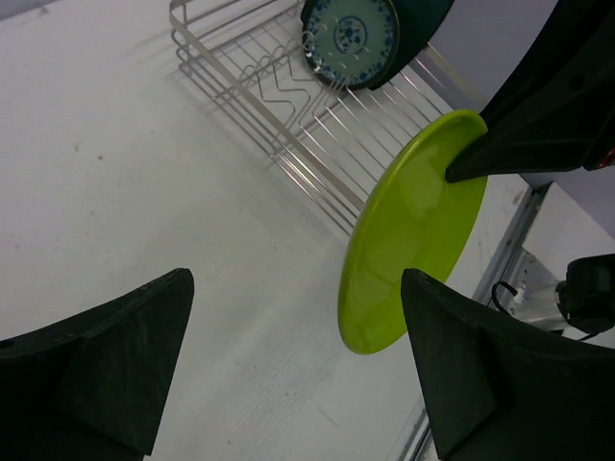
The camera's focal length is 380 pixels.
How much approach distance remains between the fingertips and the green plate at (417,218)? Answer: Roughly 7.7 cm.
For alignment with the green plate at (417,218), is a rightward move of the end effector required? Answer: Yes.
